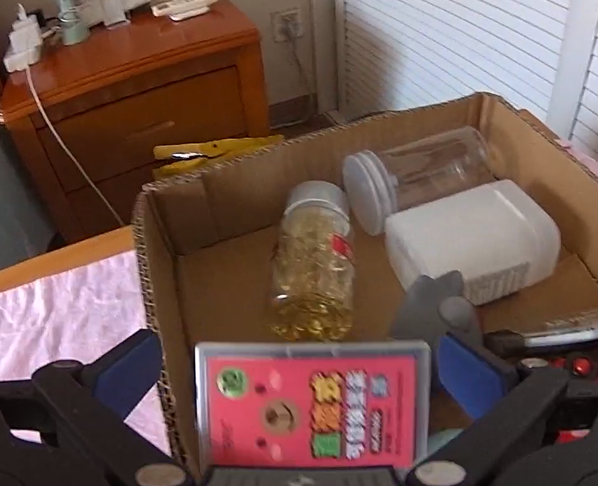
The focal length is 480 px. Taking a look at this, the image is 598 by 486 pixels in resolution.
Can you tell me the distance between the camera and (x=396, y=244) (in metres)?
0.256

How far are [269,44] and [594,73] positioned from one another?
35.68 inches

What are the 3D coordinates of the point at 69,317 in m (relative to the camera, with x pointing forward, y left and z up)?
(0.292, 0.154, -0.051)

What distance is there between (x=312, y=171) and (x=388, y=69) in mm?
866

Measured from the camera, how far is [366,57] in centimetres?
114.1

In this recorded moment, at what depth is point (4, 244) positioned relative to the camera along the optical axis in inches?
23.86

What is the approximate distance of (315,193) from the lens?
10.90 inches

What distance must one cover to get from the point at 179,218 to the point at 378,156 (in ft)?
0.422

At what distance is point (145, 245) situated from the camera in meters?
0.237

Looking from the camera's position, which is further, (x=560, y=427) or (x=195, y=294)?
(x=195, y=294)

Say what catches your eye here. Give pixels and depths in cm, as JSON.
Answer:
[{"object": "red card case", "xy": [314, 412], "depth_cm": 16.6}, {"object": "white container", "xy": [472, 239], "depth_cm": 23.5}]

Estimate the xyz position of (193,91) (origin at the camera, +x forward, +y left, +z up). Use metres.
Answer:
(0.792, 0.186, 0.266)

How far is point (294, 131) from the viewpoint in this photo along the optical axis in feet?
4.518

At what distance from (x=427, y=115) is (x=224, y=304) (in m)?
0.181

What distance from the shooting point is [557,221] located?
27.8 centimetres

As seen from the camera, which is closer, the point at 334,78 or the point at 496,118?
the point at 496,118

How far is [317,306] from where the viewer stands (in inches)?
8.95

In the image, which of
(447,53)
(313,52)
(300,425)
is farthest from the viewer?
(313,52)
